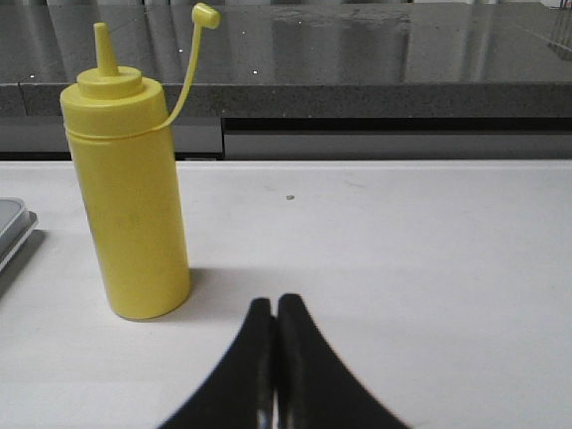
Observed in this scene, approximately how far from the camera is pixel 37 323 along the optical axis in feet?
1.17

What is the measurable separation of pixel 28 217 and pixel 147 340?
7.14 inches

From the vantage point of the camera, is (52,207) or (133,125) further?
(52,207)

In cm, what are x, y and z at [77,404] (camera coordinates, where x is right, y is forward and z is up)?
(-12.6, 29.8, -11.5)

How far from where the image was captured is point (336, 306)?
37.1 cm

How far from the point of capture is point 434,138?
58.5 cm

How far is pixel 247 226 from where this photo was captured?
1.536 ft

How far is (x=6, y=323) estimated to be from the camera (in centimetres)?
35.5

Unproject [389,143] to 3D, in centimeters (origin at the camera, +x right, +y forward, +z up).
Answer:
(12.4, 59.0, 8.6)

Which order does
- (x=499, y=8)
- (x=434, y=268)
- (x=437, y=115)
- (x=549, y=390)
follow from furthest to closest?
1. (x=499, y=8)
2. (x=437, y=115)
3. (x=434, y=268)
4. (x=549, y=390)

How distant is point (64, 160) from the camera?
0.59m

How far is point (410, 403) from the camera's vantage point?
0.30 meters

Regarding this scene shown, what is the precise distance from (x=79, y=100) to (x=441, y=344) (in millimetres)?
279

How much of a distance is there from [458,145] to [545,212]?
140mm

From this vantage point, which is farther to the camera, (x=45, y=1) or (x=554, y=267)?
(x=45, y=1)

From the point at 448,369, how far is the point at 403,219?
0.18 metres

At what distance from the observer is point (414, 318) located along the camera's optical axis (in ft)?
1.18

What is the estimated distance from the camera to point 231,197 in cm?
51.5

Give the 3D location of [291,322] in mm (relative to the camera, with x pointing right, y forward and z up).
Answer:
(1, 98, -22)

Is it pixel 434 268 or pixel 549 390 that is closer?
pixel 549 390

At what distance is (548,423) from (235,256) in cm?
25.3

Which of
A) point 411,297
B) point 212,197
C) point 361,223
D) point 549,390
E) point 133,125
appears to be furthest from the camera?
point 212,197
